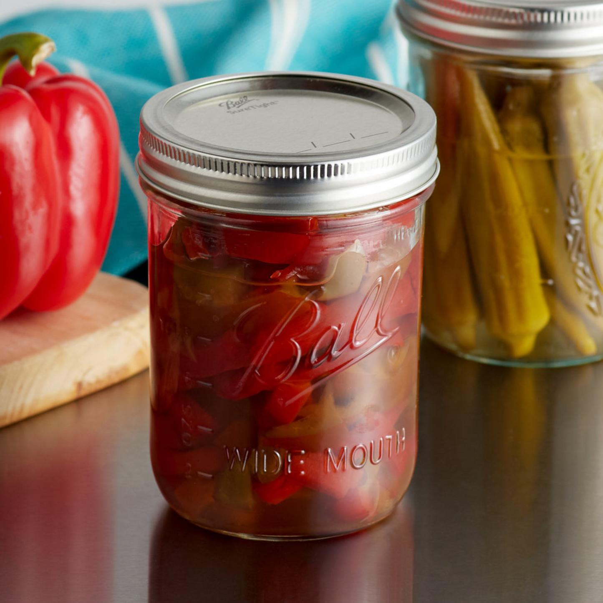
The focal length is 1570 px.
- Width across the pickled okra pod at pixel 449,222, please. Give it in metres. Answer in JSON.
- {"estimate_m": 0.015}
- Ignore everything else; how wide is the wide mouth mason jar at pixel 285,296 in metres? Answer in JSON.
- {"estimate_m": 0.081}
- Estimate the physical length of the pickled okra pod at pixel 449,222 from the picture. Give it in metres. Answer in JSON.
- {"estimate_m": 0.111}
